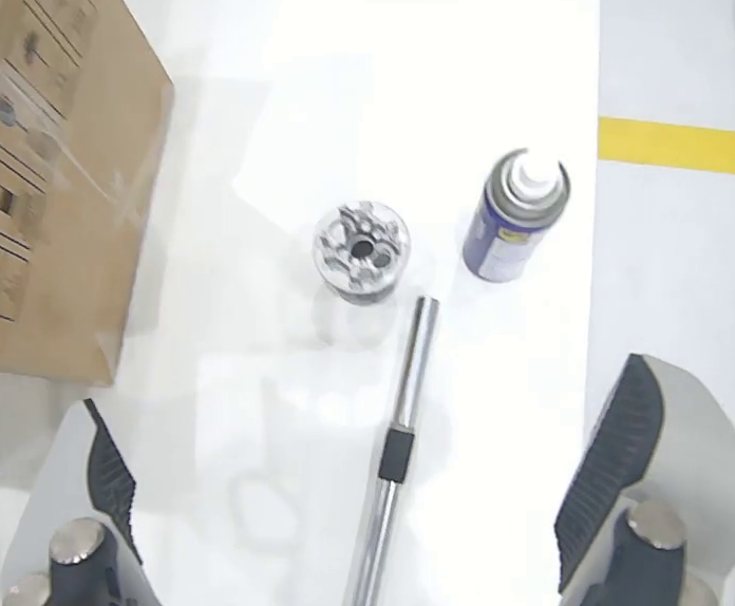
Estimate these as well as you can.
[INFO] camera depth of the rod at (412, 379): 34.3 centimetres
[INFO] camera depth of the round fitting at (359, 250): 31.5 centimetres
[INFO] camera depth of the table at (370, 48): 41.0 centimetres
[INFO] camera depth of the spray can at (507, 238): 29.0 centimetres
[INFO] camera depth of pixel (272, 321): 36.2 centimetres
